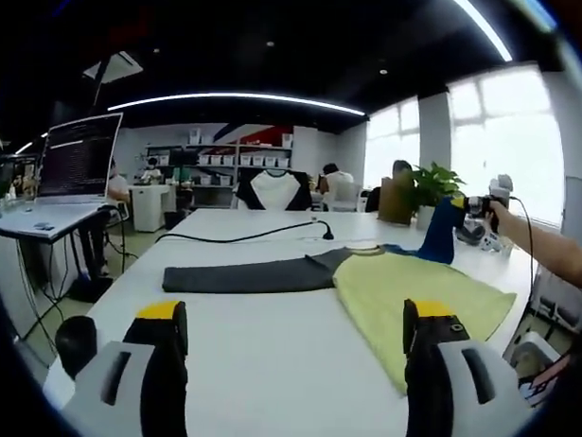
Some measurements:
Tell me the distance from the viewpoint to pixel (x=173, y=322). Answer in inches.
Roughly 3.0 in.
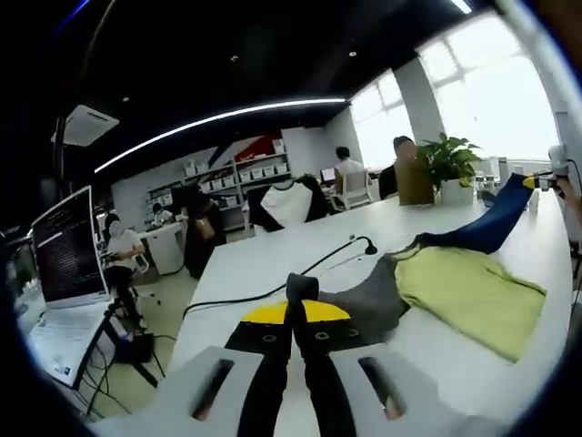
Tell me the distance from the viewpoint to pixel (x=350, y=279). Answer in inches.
Roughly 16.5 in.
